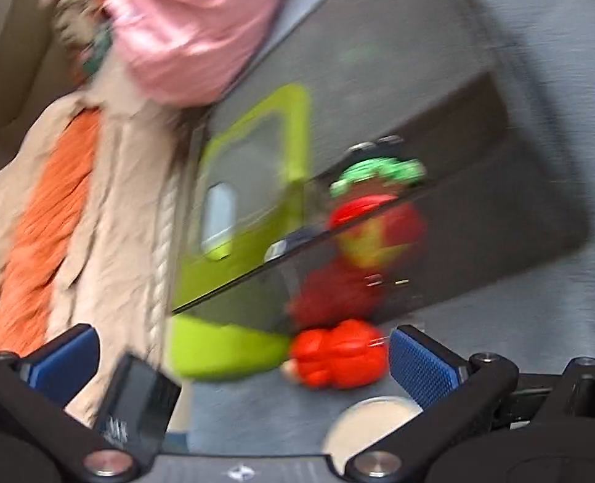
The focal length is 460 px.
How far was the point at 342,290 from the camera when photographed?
30.6cm

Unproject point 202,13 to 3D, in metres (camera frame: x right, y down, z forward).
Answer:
(-0.144, -0.366, 0.662)

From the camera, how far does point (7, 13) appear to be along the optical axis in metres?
1.847

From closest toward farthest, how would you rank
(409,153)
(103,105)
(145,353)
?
(409,153) < (145,353) < (103,105)

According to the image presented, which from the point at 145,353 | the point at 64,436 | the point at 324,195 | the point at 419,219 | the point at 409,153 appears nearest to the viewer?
the point at 64,436

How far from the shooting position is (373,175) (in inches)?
14.33

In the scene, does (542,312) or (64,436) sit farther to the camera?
(542,312)

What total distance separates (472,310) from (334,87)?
0.760ft

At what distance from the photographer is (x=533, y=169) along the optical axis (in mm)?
188

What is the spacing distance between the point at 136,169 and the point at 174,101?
264 millimetres

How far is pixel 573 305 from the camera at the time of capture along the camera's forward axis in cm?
23.8

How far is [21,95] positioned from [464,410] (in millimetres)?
2826

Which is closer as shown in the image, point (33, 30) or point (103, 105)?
point (103, 105)

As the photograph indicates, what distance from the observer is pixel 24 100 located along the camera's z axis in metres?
2.251

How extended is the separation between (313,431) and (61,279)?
24.65 inches

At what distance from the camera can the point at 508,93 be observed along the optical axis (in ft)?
0.583

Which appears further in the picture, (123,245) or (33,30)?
(33,30)

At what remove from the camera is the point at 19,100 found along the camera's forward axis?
7.395 feet

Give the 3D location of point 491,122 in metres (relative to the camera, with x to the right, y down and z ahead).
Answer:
(0.159, -0.093, 0.340)

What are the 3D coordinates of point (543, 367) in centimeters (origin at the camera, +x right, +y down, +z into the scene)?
(15.1, 7.6, 24.4)

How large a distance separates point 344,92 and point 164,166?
0.776 m

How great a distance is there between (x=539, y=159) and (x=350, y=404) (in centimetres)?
24.6

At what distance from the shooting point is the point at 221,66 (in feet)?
2.463
